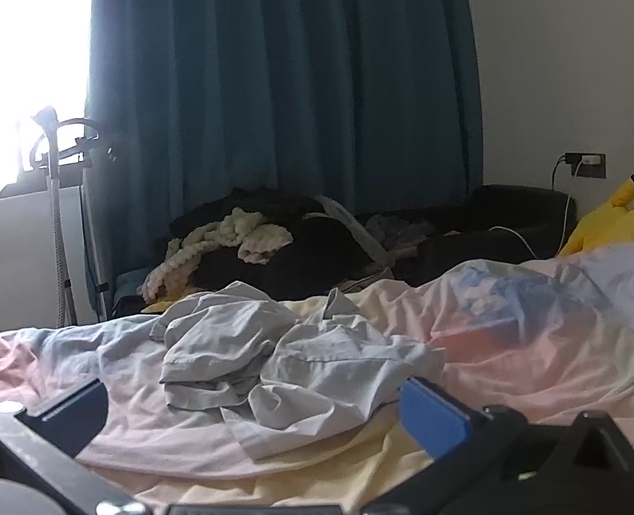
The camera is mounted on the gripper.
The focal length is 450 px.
What is the distance between the camera and the spot at pixel (x=452, y=478)?
(A) 0.02 metres
(B) 0.03 metres
(C) 0.07 metres
(D) 0.05 metres
(C) 0.07 metres
What's the distance from my viewpoint to the spot at pixel (x=178, y=394)?
(A) 0.18 metres
(B) 0.47 metres
(C) 0.11 metres
(D) 0.29 metres
(B) 0.47 metres
How far is the spot at pixel (x=125, y=52) away from the spot at pixel (x=565, y=345)?
(A) 0.75 metres
(B) 1.63 metres
(B) 1.63 metres
please estimate depth for the spot at pixel (x=565, y=345)
(A) 0.36 metres
(B) 0.52 metres
(B) 0.52 metres
Which of the spot at pixel (x=63, y=239) and the spot at pixel (x=246, y=93) is at the front, depth-wise?
(A) the spot at pixel (x=246, y=93)
(B) the spot at pixel (x=63, y=239)
(B) the spot at pixel (x=63, y=239)
How long would a straight line from the spot at pixel (x=246, y=93) to the spot at pixel (x=273, y=265) be?
(A) 0.38 metres
(B) 0.74 metres
(C) 1.47 metres
(B) 0.74 metres
The spot at pixel (x=273, y=265) is how far from the camera?
(A) 1.31 metres
(B) 2.57 metres
(A) 1.31 metres
